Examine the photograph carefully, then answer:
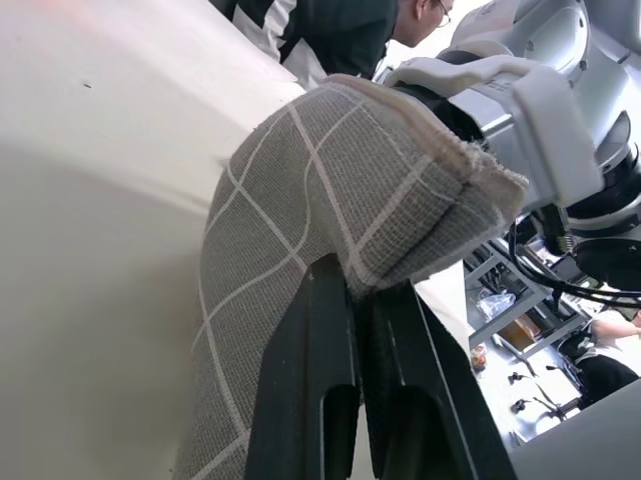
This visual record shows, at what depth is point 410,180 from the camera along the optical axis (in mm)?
72

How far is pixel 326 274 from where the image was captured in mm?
76

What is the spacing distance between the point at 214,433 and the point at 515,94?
0.119 m

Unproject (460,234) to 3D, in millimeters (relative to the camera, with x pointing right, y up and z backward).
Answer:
(27, 1, -73)

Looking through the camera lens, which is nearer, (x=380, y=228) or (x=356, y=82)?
(x=380, y=228)

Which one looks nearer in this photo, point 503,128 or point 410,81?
point 503,128

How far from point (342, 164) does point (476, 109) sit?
0.166ft

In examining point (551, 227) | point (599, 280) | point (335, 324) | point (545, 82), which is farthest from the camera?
point (599, 280)

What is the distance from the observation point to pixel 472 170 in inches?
2.60

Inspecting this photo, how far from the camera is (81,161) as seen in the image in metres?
0.188

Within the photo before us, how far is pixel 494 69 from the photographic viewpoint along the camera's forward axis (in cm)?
11.9

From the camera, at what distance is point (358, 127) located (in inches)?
3.72

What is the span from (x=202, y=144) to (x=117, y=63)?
91mm

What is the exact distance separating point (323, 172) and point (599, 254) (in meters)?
0.282

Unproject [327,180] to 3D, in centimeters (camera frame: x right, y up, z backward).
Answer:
(0.3, 1.5, -9.6)

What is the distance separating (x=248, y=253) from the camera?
0.124 meters

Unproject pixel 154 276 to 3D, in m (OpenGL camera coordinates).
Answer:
(-0.067, -0.015, -0.164)

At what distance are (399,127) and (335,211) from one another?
0.023 m

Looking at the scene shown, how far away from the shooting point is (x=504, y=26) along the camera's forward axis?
0.159 metres

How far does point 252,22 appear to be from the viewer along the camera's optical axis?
2.843ft

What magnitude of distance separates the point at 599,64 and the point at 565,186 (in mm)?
106

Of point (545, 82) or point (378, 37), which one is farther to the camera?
point (378, 37)

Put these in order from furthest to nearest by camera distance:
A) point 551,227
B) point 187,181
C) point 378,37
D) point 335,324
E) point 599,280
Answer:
point 378,37
point 599,280
point 187,181
point 551,227
point 335,324
